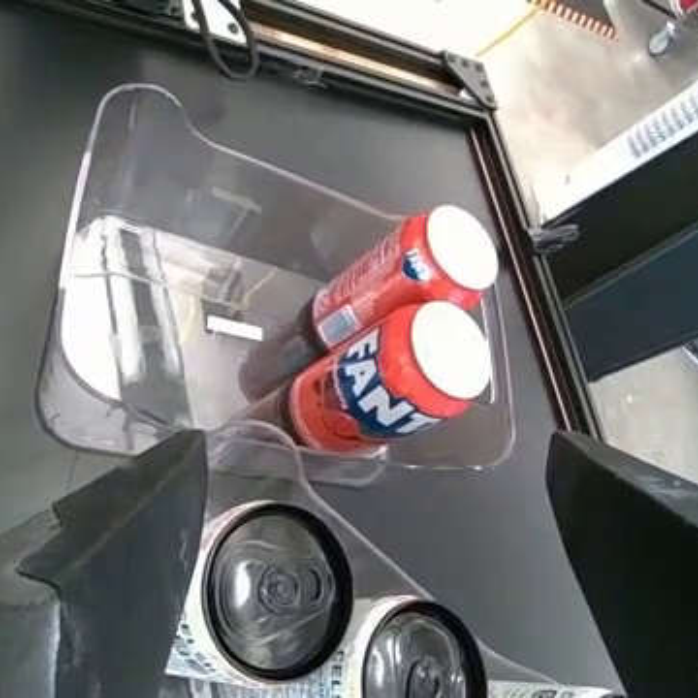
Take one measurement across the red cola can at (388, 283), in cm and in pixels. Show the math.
True size ≈ 15.7 cm
Edge pixels: (269, 335), (488, 241)
Size in pixels = √((488 - 269)² + (335 - 241)²) = 238 px
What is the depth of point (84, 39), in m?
0.433
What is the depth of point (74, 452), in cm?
33.3
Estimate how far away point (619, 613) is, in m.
0.085
